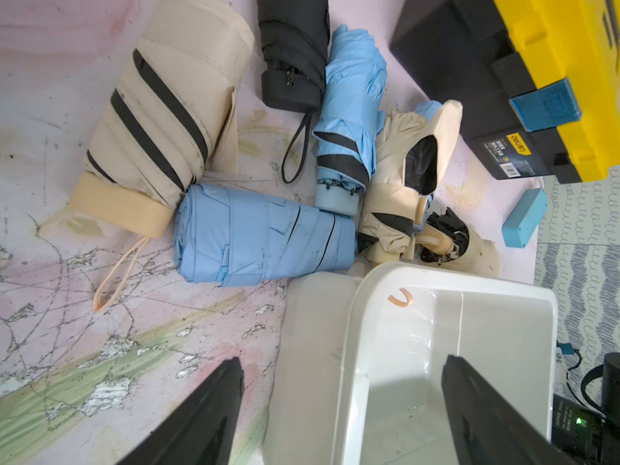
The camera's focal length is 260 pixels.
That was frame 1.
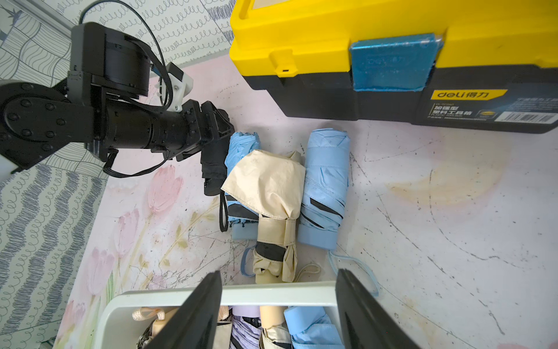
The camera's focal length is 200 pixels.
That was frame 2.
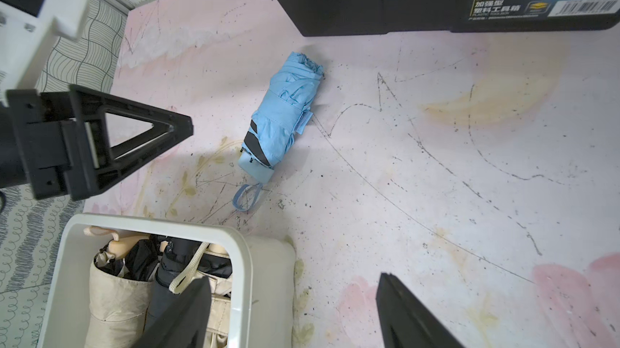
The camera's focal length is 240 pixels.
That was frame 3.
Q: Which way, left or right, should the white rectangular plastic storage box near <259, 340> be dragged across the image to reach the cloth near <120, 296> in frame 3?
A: Left
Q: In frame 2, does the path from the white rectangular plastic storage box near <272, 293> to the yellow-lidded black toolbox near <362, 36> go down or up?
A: Up
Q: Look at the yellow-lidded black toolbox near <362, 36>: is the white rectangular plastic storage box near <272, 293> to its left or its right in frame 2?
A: Left
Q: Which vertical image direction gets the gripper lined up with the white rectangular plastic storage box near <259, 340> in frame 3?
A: Down
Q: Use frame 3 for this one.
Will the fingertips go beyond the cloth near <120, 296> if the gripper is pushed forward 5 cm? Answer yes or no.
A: No
